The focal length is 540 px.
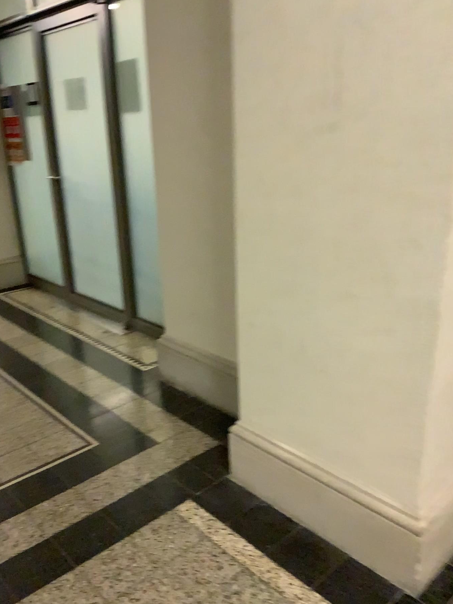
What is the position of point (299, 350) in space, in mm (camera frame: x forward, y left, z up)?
(1806, -247, -163)

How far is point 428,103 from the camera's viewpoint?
1.30 m

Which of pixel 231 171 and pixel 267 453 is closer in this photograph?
pixel 231 171

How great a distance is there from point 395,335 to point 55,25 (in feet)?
10.7

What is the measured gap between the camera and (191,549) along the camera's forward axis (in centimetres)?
183

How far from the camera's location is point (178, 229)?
2.74 metres

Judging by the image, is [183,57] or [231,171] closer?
[231,171]

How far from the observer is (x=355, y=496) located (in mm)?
1735

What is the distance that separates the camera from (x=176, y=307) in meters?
2.90

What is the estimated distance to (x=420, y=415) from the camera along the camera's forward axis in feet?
5.08

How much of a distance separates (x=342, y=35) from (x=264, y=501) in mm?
1609

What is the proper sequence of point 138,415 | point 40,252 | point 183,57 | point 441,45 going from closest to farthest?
point 441,45, point 183,57, point 138,415, point 40,252

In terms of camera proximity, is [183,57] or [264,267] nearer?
[264,267]

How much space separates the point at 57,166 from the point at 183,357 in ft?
7.04

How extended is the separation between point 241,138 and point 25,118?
3.09 meters

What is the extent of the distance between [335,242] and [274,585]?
1.08 meters

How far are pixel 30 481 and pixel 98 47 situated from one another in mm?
2718

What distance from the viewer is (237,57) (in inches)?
66.6

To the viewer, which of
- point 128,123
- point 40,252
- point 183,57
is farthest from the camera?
point 40,252

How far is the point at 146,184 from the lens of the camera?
3.55 metres

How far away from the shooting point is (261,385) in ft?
6.55

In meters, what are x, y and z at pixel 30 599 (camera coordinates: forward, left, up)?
(1.63, 0.60, -0.91)

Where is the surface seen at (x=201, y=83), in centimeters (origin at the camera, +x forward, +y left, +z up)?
(241, 11, 98)
